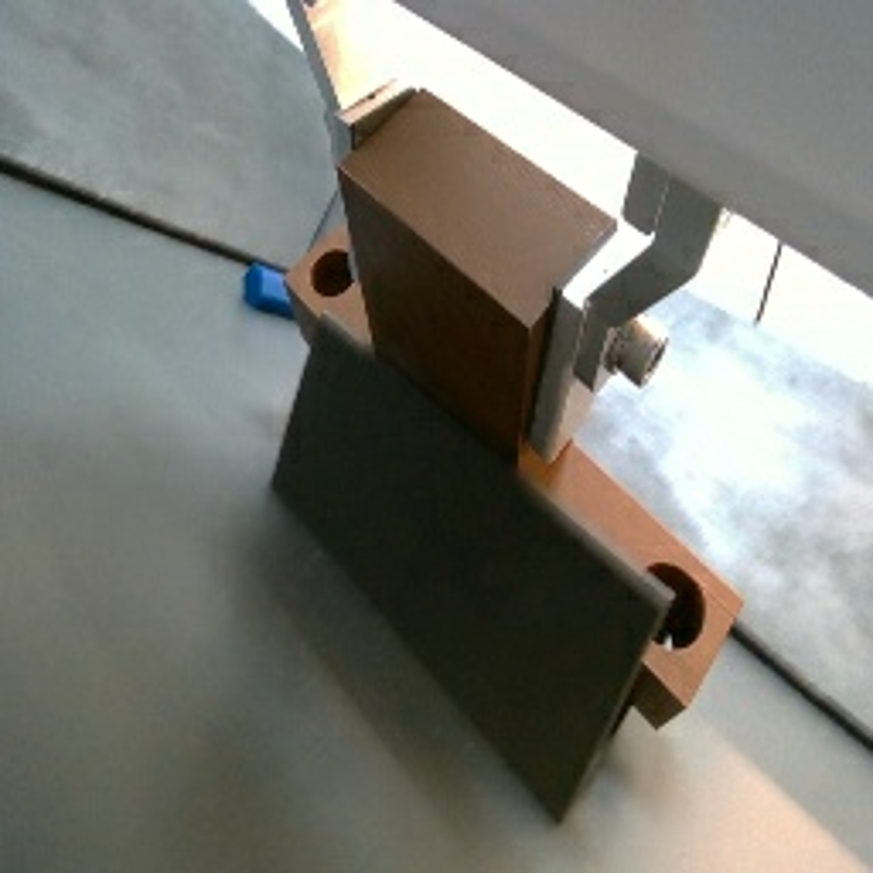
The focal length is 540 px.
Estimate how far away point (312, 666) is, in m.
0.13
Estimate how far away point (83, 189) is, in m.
0.35
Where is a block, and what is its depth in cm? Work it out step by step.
Pixel: (462, 243)
Edge pixels: (342, 187), (546, 330)
Apparent size = sqrt((546 - 342)^2 + (330 - 187)^2) = 249 px
Physical size ≈ 5.7 cm
Depth = focal length * physical size / apparent size = 540 * 5.7 / 249 = 12.4 cm
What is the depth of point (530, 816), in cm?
12.3
